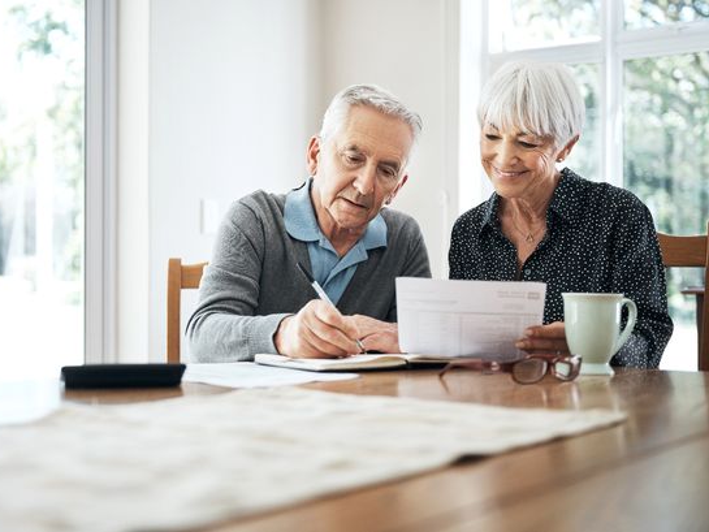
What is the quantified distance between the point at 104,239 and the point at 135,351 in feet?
1.25

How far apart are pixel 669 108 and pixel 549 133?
2.00m

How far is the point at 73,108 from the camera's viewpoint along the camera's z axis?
3298 mm

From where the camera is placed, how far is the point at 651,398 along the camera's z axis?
1.08 meters

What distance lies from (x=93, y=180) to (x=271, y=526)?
117 inches

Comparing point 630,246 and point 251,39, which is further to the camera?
point 251,39

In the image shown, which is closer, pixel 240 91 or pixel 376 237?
pixel 376 237

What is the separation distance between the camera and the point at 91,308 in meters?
3.32

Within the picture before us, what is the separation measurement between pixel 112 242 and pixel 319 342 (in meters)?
2.05

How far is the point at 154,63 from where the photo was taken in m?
3.31

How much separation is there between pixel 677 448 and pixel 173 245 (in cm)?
273

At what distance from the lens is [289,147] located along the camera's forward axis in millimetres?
3940

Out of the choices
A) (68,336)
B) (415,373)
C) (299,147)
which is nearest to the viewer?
(415,373)

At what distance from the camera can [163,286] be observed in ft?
10.8

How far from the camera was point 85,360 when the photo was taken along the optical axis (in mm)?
3312

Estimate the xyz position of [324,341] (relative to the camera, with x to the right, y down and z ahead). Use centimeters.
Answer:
(-4, 11, 144)

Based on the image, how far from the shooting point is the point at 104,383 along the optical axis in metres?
1.10

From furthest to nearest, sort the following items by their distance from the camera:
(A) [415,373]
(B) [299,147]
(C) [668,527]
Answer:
(B) [299,147] > (A) [415,373] > (C) [668,527]

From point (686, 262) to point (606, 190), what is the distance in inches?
9.0

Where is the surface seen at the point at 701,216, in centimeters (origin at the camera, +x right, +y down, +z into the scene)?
(122, -17, 362)

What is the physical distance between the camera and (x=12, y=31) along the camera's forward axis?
3.13 metres

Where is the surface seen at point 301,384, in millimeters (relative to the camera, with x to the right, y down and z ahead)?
(-60, 132, 1146)

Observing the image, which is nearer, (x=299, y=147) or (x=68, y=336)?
(x=68, y=336)
